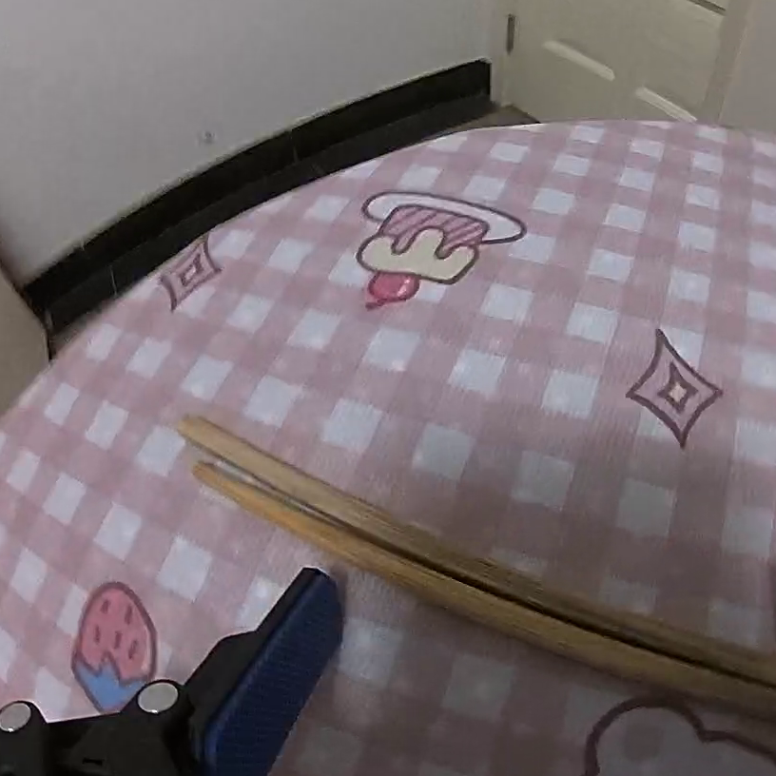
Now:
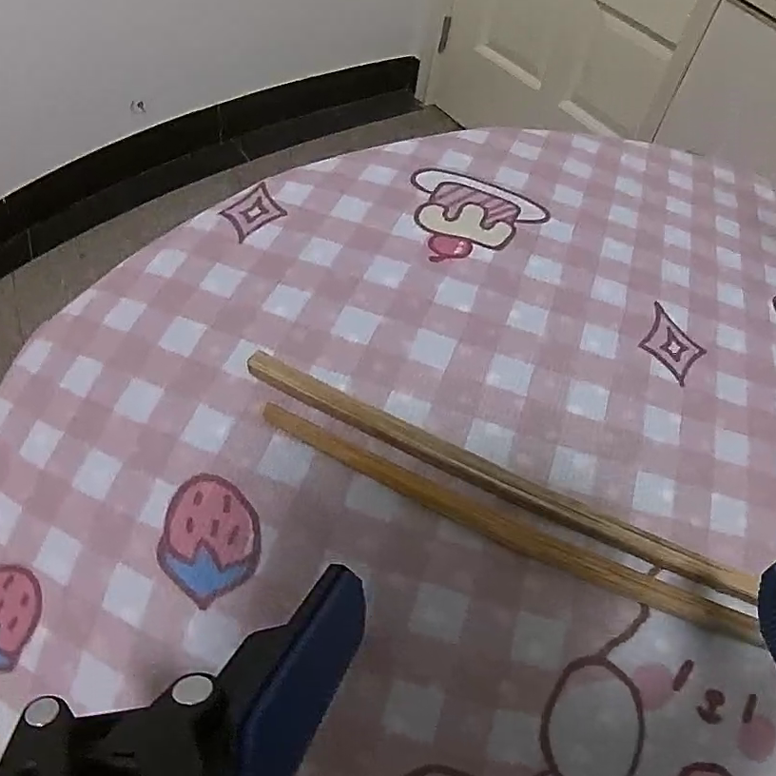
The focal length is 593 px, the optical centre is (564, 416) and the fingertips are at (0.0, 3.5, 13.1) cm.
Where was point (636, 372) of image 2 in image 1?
[617, 434]
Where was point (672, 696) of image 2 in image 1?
out of view
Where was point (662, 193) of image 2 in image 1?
[681, 181]
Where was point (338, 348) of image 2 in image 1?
[249, 432]
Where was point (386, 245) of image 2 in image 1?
[320, 296]
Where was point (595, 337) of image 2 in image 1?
[564, 389]
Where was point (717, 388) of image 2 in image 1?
[735, 444]
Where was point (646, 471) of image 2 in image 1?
[615, 577]
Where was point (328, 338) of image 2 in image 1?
[241, 421]
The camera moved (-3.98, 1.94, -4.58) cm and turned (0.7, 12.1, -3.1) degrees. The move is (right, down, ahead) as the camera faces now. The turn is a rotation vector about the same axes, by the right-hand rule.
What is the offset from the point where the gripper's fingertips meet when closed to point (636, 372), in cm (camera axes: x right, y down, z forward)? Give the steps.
Match in image 1: (617, 434)
Lens distortion: small
Corrected for the turn = (617, 434) rotated by (-0.7, -12.1, 3.1) degrees = (490, 441)
Shift in x = 490 - 636 = -146 px
Pixels from centre = 490 - 564 = -74 px
Depth = (focal length * move right - pixels from centre * move ahead) / shift = (593 * (-3.98) - (-74) * (-4.58)) / (-146) = (-2360.14 - 338.92) / (-146) = -2699.06 / (-146) = 18.5 cm
Right of the camera = (x - centre x) * depth / focal length = (636 - 564) * 18.5 / 593 = 2.2 cm
Down from the camera = (y - centre y) * depth / focal length = (372 - 416) * 18.5 / 593 = -1.4 cm
Offset = (right, down, depth) - fingertips = (2.2, -1.4, 18.5) - (0.0, 3.5, 13.1) = (2.2, -4.9, 5.4) cm
Would closing now pinch that exact spot? no
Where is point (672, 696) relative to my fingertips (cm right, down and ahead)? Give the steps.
Match in image 1: out of view, so can't triangulate
Depth by eye: about 13.2 cm
Right of the camera: about 2.7 cm
Down from the camera: about 6.9 cm
Offset = (right, down, depth) - fingertips = (2.7, 6.9, 13.2) - (0.0, 3.5, 13.1) = (2.7, 3.4, 0.1) cm
Would closing now pinch that exact spot? no
